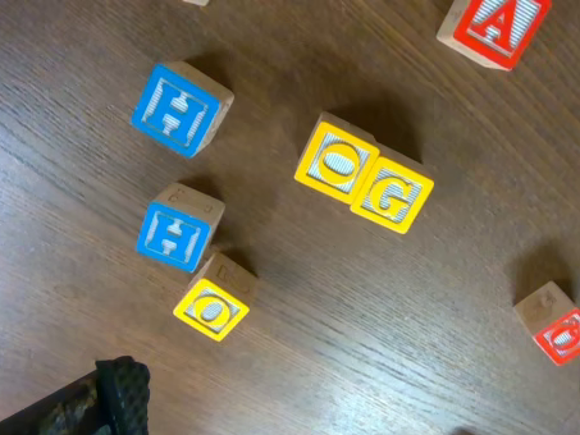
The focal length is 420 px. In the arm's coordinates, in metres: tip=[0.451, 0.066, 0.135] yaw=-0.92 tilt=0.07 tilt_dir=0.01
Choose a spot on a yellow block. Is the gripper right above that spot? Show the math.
Yellow block: at (396, 189)
Spot straight below the gripper: (341, 208)
Gap right in the picture ≈ 0.027 m
Gap up in the picture ≈ 0.009 m
Picture right, in the arm's axes = (cos(yaw), sin(yaw)) = (cos(-0.92), sin(-0.92)) = (0.606, -0.796)
Picture up, in the arm's axes = (-sin(yaw), cos(yaw)) = (0.796, 0.606)
Move = gap right × picture right + gap up × picture up = 0.027 × (0.606, -0.796) + 0.009 × (0.796, 0.606) = (0.024, -0.016) m
Target = tip + move = (0.451, 0.066) + (0.024, -0.016) = (0.475, 0.050) m
Length of the move = √(0.024² + (-0.016)²) = 0.029 m
Lined up (within 0.02 m)? 0.029 ≥ 0.02, so no
